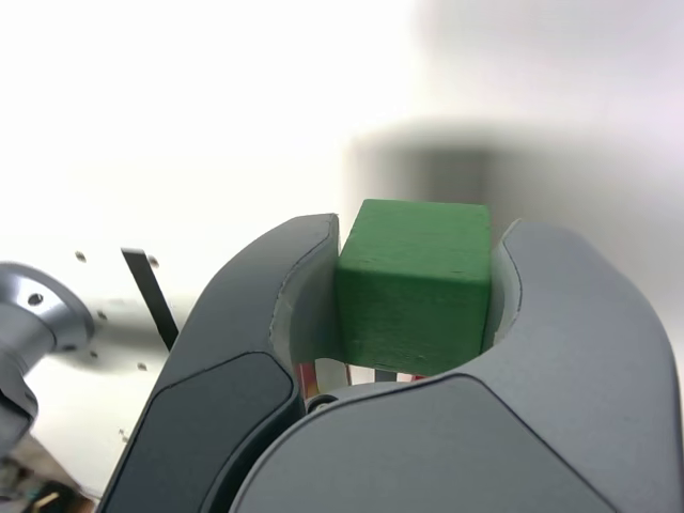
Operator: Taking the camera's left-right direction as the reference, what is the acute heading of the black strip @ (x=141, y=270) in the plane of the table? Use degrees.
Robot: 85°
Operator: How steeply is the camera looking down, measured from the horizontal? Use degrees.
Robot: 51°
